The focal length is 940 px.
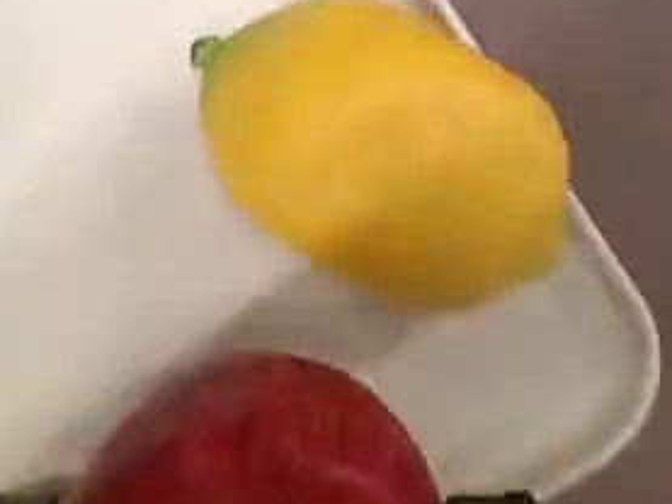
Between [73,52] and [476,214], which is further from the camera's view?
[73,52]

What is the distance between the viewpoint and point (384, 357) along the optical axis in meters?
0.254

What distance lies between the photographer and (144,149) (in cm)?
24.4

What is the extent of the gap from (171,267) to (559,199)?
10.5cm

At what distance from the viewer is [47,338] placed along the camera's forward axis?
253 mm

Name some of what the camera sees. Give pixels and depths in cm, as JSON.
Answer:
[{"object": "lemon", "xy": [384, 153], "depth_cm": 18.4}]

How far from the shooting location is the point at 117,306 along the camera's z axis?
0.251 metres

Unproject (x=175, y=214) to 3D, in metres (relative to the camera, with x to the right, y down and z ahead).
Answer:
(-0.042, -0.010, 0.247)

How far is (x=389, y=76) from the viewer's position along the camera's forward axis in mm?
183

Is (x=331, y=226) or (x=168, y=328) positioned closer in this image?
(x=331, y=226)

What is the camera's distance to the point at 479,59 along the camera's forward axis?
7.58 inches

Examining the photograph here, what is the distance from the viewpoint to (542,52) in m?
0.242

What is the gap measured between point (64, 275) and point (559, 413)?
138 millimetres

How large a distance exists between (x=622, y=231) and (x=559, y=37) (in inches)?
2.12

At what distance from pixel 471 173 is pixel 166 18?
0.320 feet

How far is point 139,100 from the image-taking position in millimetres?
241

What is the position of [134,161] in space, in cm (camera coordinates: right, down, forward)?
(-5.3, -2.4, 24.4)
